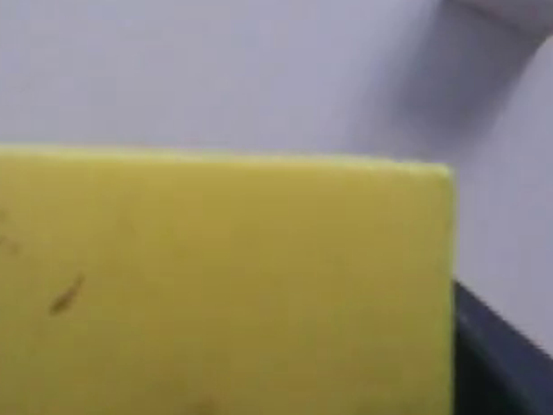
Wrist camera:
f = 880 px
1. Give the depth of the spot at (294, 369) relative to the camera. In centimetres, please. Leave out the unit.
8.5
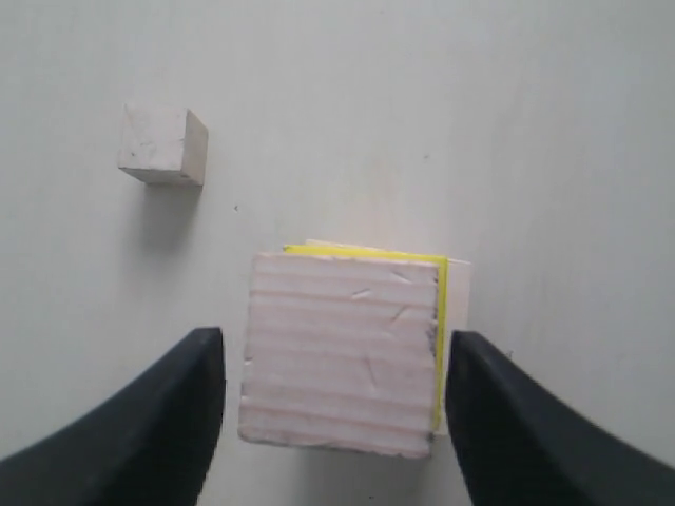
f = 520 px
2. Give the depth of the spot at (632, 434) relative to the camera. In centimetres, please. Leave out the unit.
29.9
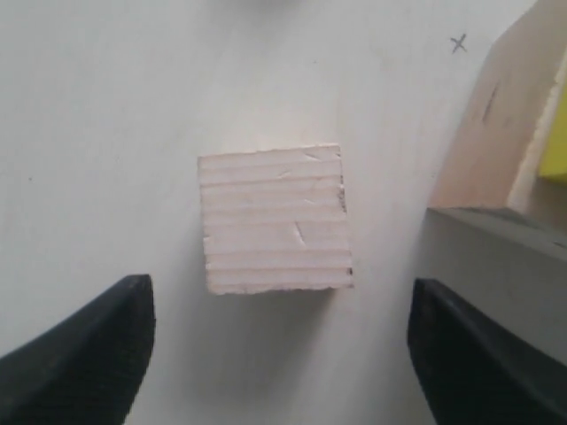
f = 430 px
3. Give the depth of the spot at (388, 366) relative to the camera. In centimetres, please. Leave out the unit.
18.9
